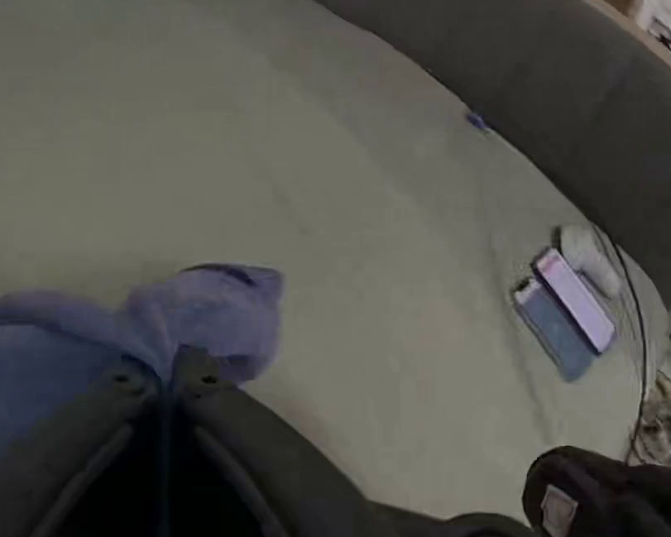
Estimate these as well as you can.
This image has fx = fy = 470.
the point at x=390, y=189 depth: 597 mm
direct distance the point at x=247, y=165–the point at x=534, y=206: 457 mm
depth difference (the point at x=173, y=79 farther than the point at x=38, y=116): 140 mm
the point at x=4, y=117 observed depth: 399 mm
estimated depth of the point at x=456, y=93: 824 mm
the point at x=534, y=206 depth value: 709 mm
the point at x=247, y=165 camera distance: 516 mm
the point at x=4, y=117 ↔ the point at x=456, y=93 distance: 743 mm
